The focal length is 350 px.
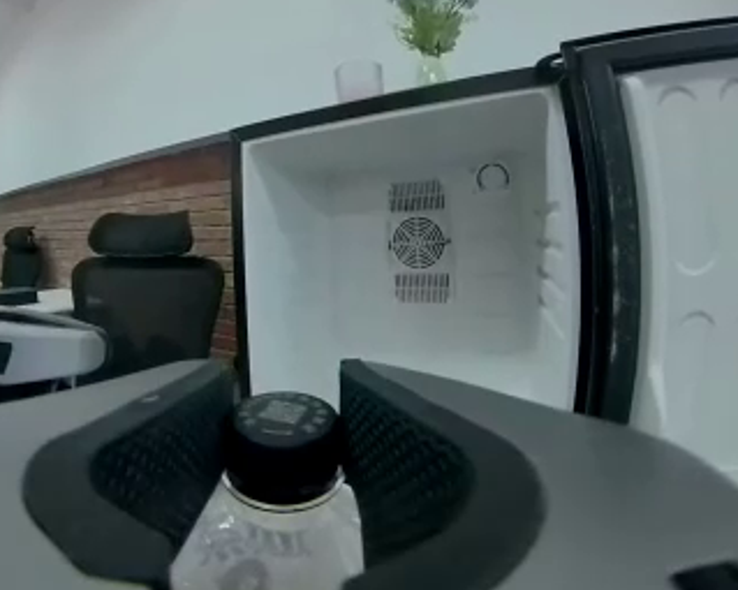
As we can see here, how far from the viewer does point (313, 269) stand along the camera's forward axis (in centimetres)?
60.1

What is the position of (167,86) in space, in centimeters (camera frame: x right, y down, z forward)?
(-78.6, -79.4, 105.2)

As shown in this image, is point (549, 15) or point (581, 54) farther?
point (549, 15)

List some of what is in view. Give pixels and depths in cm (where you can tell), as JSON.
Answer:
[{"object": "bottle", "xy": [267, 577]}, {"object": "open fridge", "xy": [422, 262], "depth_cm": 58.7}]

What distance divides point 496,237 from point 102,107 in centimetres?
180.4

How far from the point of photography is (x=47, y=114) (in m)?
1.41

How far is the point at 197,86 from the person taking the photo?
1006mm

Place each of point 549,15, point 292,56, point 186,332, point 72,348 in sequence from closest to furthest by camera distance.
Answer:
point 72,348 → point 549,15 → point 292,56 → point 186,332

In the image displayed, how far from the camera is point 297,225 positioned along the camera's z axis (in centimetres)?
54.7

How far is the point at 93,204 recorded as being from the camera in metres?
1.49

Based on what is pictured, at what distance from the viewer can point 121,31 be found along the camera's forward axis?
108.5 centimetres

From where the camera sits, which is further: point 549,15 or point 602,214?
point 549,15

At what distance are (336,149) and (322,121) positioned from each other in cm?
7.8

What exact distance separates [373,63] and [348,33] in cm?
52.0

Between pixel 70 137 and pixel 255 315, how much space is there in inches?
74.99

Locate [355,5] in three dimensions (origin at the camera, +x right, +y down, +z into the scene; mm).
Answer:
(-4, -813, 779)

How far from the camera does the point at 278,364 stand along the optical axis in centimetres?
52.8

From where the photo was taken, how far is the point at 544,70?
0.29 m
